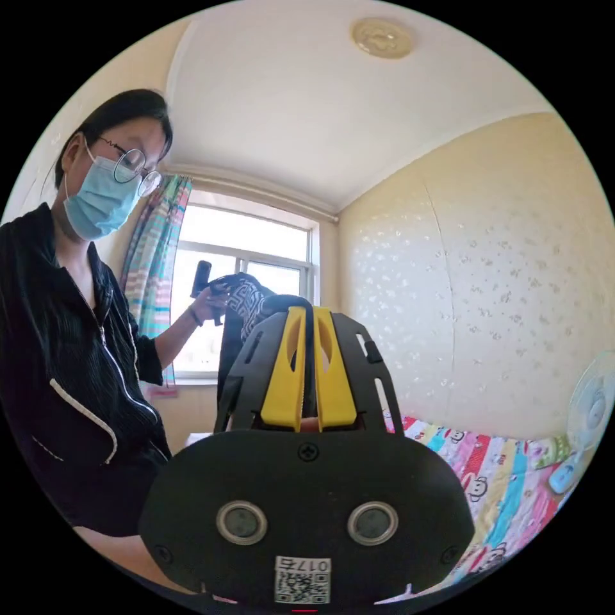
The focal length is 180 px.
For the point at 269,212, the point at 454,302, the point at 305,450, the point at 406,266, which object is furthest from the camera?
the point at 269,212

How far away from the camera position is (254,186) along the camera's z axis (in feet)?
5.766

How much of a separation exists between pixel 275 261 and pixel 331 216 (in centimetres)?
99.5

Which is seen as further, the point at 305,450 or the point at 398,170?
the point at 398,170

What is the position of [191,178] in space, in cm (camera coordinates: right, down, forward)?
(-122.6, -143.9, 133.4)

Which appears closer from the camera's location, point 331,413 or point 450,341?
point 331,413

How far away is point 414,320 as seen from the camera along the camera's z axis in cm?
130.3

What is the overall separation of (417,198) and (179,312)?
8.159 feet

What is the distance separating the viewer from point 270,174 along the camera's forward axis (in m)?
1.690

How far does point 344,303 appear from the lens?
6.930ft

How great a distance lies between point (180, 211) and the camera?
1.247 metres

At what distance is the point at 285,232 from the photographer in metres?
2.269

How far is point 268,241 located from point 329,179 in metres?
1.070

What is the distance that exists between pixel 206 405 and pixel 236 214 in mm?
2178

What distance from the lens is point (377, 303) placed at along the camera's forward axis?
5.483 ft

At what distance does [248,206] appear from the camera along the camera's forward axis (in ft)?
6.192

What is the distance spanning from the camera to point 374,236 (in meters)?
1.703

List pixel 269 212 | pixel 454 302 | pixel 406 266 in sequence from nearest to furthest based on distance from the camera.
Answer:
pixel 454 302 < pixel 406 266 < pixel 269 212

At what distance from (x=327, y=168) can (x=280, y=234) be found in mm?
1032

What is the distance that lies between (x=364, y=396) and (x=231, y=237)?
89.40 inches

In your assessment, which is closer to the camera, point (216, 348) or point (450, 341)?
point (450, 341)

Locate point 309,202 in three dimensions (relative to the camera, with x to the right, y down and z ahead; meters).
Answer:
(0.039, -1.467, 2.102)

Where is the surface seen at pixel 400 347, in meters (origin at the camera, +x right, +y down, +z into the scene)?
(0.811, 0.292, 1.400)
